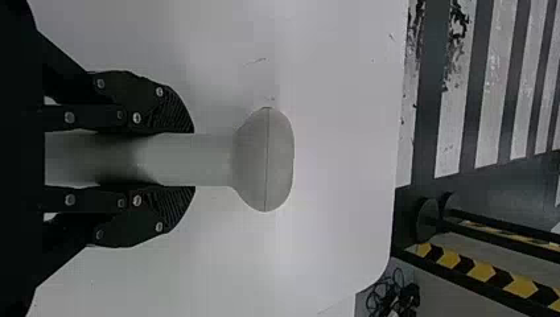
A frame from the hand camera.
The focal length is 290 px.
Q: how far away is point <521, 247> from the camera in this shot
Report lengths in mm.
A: About 1577 mm from the camera.
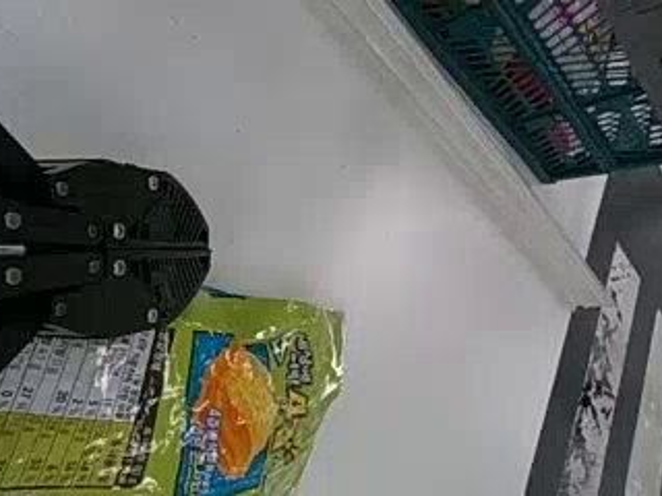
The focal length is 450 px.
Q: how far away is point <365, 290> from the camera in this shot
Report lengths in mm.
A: About 311 mm from the camera.
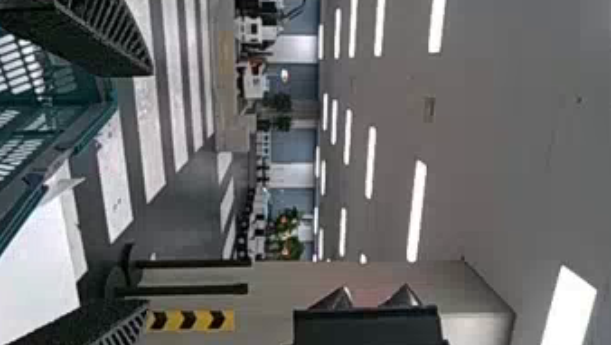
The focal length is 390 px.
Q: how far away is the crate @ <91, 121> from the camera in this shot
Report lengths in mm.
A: About 435 mm from the camera.
